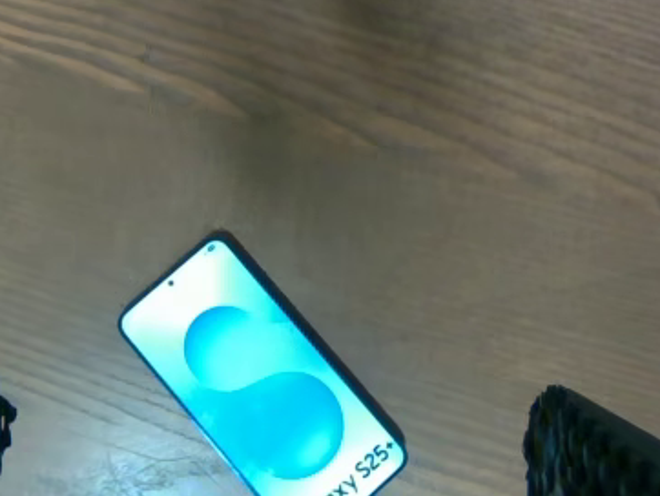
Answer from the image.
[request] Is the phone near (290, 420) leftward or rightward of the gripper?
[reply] right
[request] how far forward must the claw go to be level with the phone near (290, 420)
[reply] around 15.8 centimeters
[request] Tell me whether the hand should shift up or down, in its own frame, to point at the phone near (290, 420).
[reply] down
